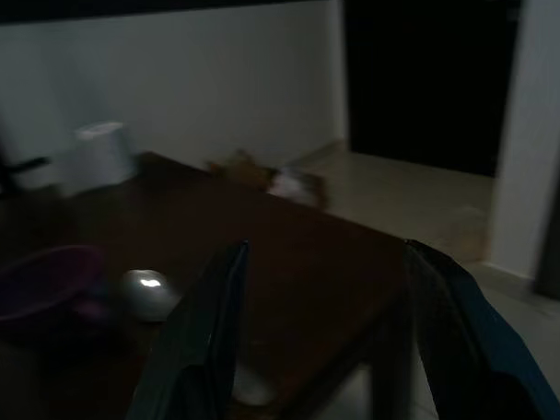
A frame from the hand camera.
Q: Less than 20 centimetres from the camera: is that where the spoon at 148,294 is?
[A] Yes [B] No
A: B
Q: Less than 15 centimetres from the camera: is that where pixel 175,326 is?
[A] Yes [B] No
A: A
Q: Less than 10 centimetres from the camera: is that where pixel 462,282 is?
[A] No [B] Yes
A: B
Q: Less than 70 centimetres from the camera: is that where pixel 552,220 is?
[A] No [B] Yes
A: A
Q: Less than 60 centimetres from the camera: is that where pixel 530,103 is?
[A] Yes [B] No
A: B
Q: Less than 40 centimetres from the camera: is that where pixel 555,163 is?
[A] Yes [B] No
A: B
